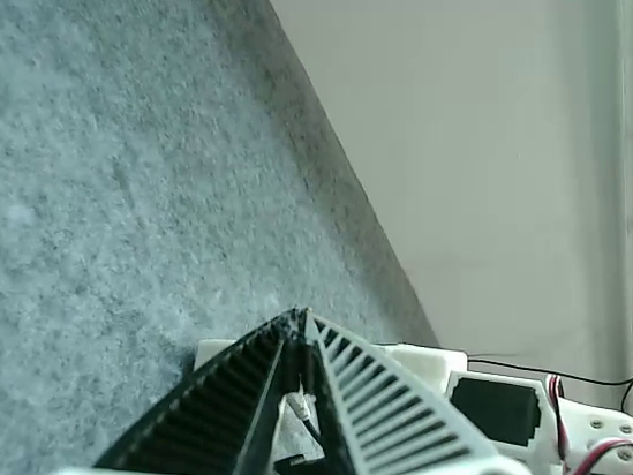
Looking at the surface at (317, 270) and the surface at (231, 171), the one further back is the surface at (317, 270).
The camera sees the surface at (325, 302) at a depth of forty centimetres.
A straight line from the surface at (325, 302) to the surface at (526, 236) would be twenty-eight centimetres long.
Looking through the camera, the surface at (526, 236) is about fifty-six centimetres away.
